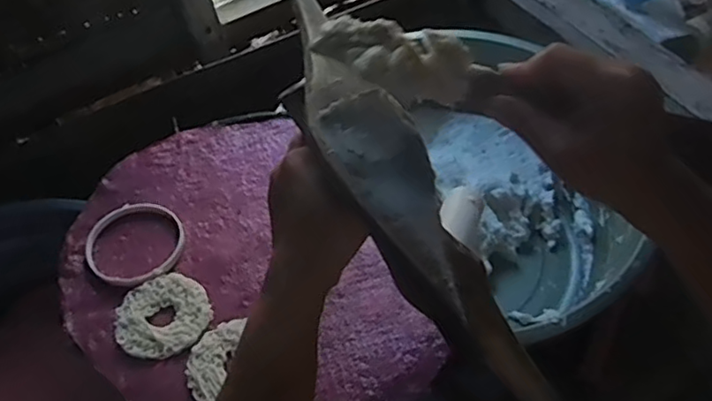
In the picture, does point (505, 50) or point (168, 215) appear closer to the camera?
point (168, 215)

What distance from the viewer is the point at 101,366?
51.2 centimetres

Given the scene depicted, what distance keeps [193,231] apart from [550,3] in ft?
2.07

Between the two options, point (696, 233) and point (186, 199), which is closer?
point (696, 233)

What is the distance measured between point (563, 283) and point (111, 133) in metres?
0.69

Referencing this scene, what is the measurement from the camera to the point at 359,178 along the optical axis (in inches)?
12.49

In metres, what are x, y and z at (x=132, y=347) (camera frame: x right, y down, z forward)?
(-0.190, 0.125, 0.520)

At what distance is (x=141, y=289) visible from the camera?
0.55m

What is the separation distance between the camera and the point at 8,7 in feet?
2.48

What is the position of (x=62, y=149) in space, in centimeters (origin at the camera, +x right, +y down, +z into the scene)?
(-43.3, -7.5, 90.0)

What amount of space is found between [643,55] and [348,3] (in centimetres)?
47.5

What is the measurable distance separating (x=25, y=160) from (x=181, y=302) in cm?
47.2

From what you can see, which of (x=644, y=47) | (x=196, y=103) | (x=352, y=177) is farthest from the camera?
(x=196, y=103)

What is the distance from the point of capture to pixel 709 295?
36.5cm

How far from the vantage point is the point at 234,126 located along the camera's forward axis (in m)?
0.67

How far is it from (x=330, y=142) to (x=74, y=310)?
34.6 centimetres

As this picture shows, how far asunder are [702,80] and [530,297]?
0.36m

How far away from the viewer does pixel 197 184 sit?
0.63 meters

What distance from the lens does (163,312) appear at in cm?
54.5

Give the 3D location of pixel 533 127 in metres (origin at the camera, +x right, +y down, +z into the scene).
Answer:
(0.105, -0.043, 0.362)

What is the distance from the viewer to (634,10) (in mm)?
871

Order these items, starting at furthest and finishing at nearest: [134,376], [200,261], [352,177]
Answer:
[200,261]
[134,376]
[352,177]

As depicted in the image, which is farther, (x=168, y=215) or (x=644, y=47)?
(x=644, y=47)
